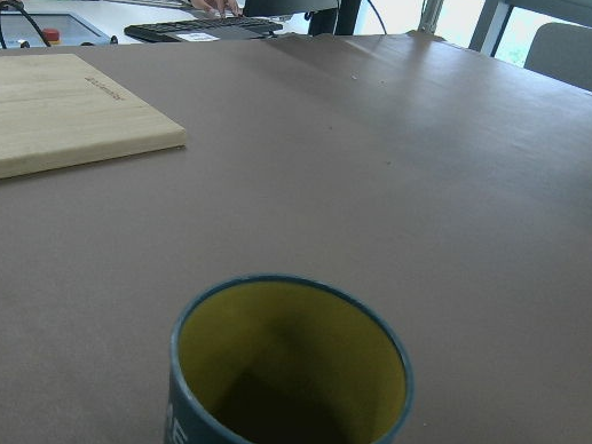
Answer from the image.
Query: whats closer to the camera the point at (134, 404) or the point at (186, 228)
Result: That would be the point at (134, 404).
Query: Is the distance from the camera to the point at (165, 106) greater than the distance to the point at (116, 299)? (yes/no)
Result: yes
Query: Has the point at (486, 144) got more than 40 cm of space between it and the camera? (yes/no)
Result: yes
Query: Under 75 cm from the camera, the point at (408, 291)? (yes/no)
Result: yes
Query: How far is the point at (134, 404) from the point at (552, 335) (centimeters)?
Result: ~29 cm
